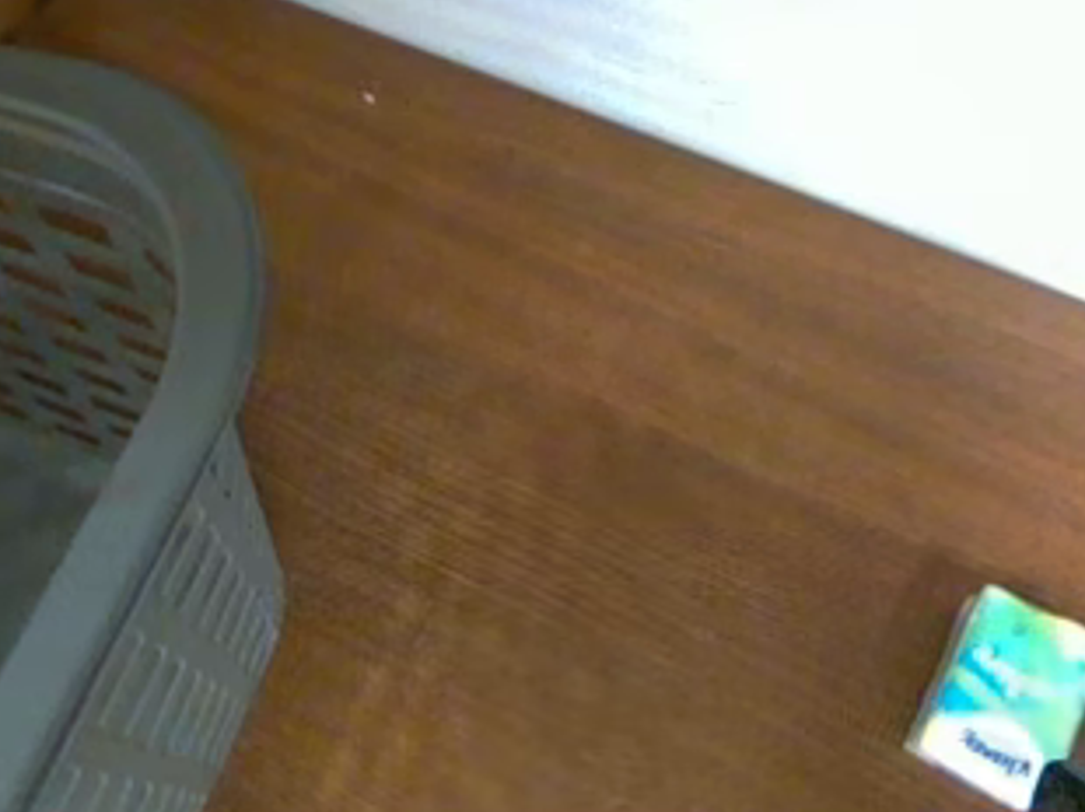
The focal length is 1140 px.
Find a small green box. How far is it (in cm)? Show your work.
Location: (1002, 698)
Edge pixels: (967, 784), (1048, 613)
Size in the image = sqrt((1048 - 967)^2 + (784 - 613)^2) = 189 px
True size ≈ 7.8 cm
Depth = focal length * true size / size in the image = 1140 * 7.8 / 189 = 47.0 cm
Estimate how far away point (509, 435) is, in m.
0.541
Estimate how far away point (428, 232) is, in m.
0.588
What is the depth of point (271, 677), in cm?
50.4
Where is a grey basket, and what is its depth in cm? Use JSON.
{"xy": [54, 190], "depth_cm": 29.3}
